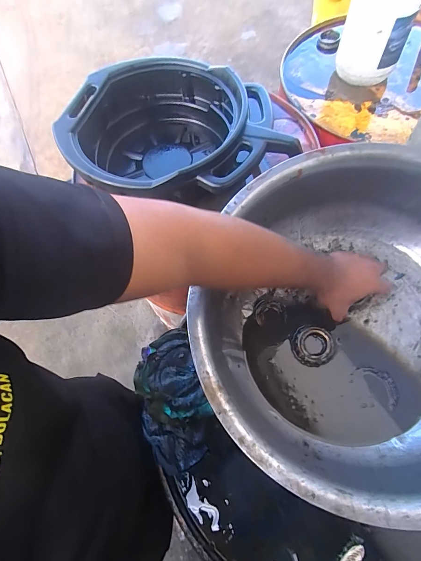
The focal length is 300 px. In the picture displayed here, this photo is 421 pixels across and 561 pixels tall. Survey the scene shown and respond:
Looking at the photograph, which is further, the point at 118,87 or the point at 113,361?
the point at 113,361

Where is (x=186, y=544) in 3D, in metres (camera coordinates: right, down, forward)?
(-0.093, 1.030, 1.073)

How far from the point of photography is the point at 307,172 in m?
0.496

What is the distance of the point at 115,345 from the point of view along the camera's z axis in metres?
1.499

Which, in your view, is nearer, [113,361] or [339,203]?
[339,203]

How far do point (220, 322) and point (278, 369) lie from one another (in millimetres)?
133

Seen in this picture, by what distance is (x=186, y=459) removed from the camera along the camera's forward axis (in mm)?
434

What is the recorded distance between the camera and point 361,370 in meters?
0.488

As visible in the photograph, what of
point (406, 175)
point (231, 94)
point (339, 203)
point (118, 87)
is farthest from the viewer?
point (118, 87)

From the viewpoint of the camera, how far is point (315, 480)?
0.331m

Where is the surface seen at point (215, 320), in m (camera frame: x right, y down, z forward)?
(0.009, 0.069, 0.487)

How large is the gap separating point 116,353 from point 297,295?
1180mm

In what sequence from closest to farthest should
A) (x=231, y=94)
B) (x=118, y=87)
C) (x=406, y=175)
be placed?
1. (x=406, y=175)
2. (x=231, y=94)
3. (x=118, y=87)

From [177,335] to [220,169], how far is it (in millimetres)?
321

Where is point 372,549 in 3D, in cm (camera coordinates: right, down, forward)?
(23.7, 39.3, 39.3)

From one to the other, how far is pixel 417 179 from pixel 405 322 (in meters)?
0.243

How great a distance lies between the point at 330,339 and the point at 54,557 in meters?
0.452

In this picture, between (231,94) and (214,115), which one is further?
(214,115)

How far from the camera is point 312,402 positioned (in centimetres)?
46.7

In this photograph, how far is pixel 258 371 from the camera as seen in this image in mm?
510

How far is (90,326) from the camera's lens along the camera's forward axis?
1.439 m

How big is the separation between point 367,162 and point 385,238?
0.158m

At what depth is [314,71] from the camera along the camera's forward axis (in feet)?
3.067
